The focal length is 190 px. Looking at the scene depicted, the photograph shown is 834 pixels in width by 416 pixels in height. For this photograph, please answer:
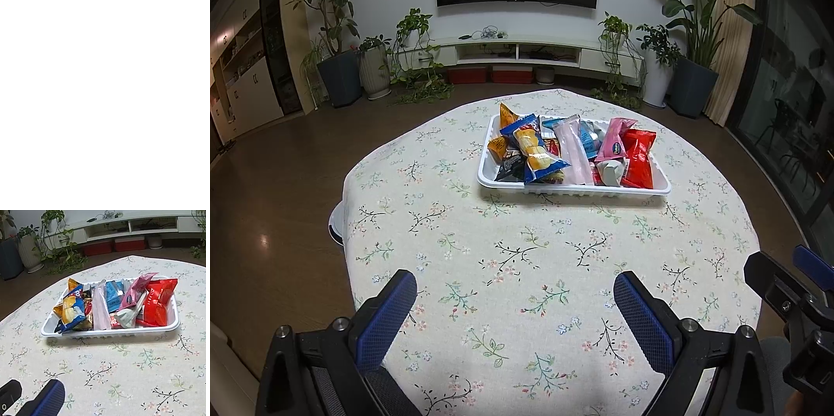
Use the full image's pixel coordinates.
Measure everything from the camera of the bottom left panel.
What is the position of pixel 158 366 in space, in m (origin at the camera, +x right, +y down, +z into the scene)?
(0.088, 0.085, 0.281)

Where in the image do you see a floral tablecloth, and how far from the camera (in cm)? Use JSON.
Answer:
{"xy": [141, 375], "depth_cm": 27.7}

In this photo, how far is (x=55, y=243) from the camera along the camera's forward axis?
2.042 m

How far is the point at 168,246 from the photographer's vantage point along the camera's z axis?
1977 mm

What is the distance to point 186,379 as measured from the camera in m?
0.247

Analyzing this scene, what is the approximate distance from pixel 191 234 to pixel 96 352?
206.4 cm

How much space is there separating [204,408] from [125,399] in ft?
0.374

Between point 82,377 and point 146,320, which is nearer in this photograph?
point 82,377

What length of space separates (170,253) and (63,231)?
118.6cm

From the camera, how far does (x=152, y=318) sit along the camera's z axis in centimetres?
34.6

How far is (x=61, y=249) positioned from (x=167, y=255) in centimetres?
118.6

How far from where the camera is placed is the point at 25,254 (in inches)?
84.28

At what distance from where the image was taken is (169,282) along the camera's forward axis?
0.366m

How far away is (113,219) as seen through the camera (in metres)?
1.830

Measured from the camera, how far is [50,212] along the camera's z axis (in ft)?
6.236

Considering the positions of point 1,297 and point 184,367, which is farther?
point 1,297

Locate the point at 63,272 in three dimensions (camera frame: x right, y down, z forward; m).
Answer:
(-0.439, -0.440, 1.990)

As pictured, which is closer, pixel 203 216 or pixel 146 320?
pixel 146 320

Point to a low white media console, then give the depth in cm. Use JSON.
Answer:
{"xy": [141, 225], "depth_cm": 191.6}
